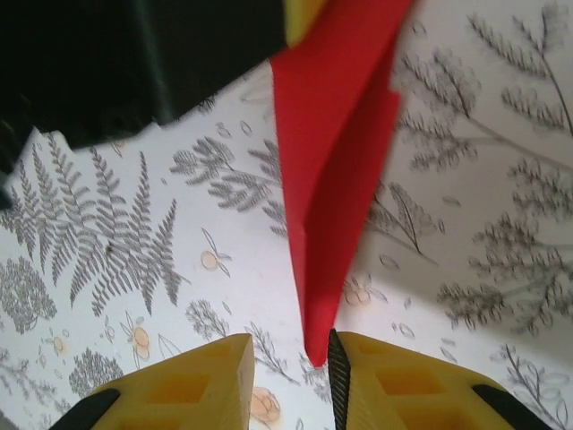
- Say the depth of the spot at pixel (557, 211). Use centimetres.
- Looks like 9.2 cm.
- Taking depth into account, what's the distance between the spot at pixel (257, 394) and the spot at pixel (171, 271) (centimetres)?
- roughly 6.6 cm
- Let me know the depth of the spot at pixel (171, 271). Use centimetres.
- Close to 16.1 cm.
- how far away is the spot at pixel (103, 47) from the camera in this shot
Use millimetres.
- It's roughly 73 mm from the lens.
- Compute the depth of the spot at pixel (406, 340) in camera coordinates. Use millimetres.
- The depth is 116 mm.
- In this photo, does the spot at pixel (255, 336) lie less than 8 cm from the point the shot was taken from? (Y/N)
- N.
